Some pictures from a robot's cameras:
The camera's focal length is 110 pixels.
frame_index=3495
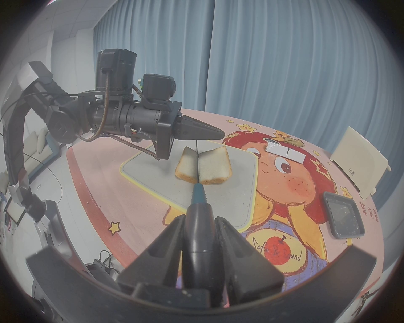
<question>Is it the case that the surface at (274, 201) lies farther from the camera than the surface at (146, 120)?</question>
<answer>Yes</answer>
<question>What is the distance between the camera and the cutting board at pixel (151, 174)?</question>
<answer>190 millimetres</answer>
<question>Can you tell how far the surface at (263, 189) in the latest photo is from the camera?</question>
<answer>179 millimetres</answer>
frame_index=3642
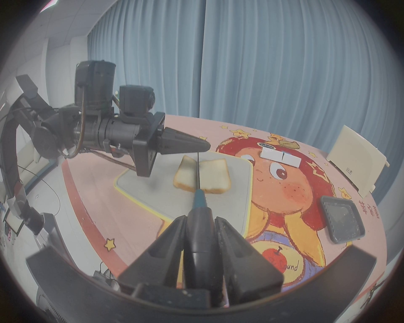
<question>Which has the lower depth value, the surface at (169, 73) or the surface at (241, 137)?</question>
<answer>The surface at (241, 137)</answer>
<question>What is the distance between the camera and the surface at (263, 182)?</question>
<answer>206 millimetres</answer>
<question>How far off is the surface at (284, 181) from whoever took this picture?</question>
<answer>209 millimetres</answer>
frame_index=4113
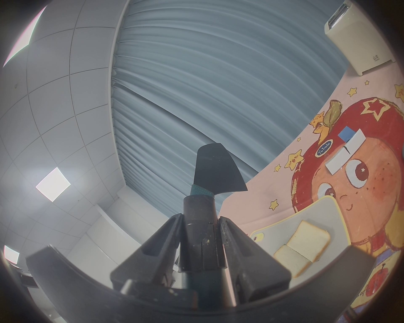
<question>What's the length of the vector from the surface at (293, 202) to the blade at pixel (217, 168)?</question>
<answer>255 millimetres</answer>
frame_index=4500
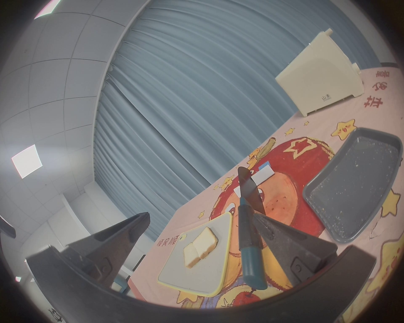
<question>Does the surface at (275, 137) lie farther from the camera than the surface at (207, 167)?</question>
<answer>No</answer>
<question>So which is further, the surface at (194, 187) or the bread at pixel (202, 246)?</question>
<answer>The surface at (194, 187)</answer>
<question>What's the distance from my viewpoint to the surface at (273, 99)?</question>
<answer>686 millimetres</answer>
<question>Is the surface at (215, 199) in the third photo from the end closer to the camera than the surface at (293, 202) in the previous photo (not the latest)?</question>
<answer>Yes</answer>
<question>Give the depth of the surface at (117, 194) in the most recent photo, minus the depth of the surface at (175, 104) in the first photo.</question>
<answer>1964 millimetres</answer>
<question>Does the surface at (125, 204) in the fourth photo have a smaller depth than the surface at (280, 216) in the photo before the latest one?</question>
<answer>No</answer>
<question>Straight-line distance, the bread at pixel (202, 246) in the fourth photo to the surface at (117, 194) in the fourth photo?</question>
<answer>2829 millimetres</answer>
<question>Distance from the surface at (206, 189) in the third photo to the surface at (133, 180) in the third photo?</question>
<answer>3083 millimetres</answer>
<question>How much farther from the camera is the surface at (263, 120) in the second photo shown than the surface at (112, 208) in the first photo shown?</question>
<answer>696 millimetres</answer>
